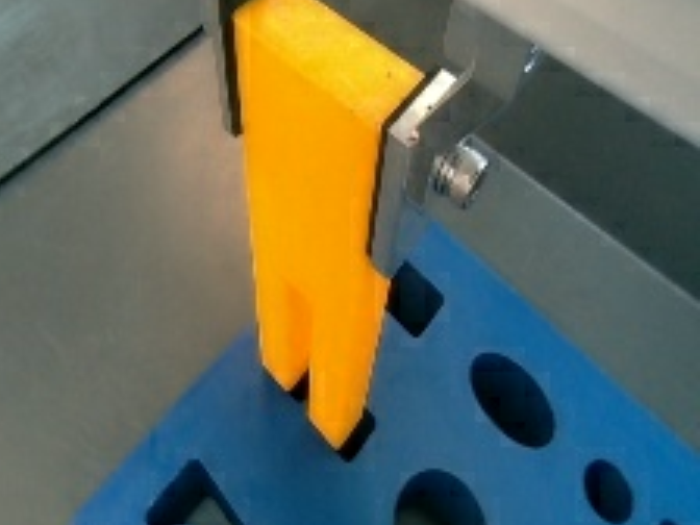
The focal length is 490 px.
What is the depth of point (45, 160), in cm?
38.2
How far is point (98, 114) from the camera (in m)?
0.406
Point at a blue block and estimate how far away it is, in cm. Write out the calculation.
Location: (570, 514)
Opposite edges: (139, 449), (689, 449)
Size in the image = 689 - 139 = 550 px
Physical size ~ 26.5 cm
Depth = focal length * physical size / size in the image = 490 * 26.5 / 550 = 23.6 cm
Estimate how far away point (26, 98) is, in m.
0.379
